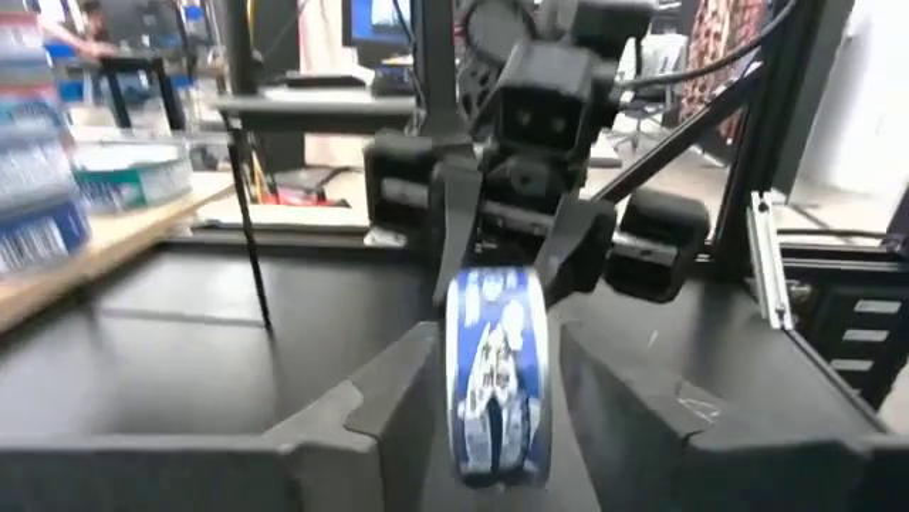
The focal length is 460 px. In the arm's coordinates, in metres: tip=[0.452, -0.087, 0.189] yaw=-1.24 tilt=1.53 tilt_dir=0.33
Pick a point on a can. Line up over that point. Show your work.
Can: at (496, 373)
Spot straight below the gripper: (501, 340)
Offset right in the picture ≈ -0.001 m
Offset up in the picture ≈ -0.005 m
Picture right, in the arm's axes = (cos(yaw), sin(yaw)) = (cos(-1.24), sin(-1.24)) = (0.325, -0.946)
Picture up, in the arm's axes = (-sin(yaw), cos(yaw)) = (0.946, 0.325)
Move = offset right · picture right + offset up · picture up = -0.001 · (0.325, -0.946) + (-0.005) · (0.946, 0.325) = (-0.005, -0.001) m
Goal = tip + move = (0.452, -0.087) + (-0.005, -0.001) = (0.447, -0.088) m
Length of the move = √((-0.005)² + (-0.001)²) = 0.005 m
Lined up to begin with (within 0.02 m)? 0.005 < 0.02, so yes
